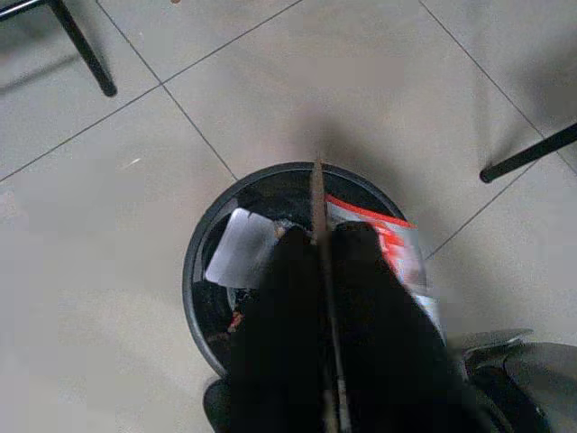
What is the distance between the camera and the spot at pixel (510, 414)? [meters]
0.279 m
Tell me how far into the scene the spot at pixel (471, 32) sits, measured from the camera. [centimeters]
76.4 cm
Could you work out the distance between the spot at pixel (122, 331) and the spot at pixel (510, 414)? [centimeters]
52.5 cm
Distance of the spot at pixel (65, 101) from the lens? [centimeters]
63.3 cm
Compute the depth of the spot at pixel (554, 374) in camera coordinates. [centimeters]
27.5 cm
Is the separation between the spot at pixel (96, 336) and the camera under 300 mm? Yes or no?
No
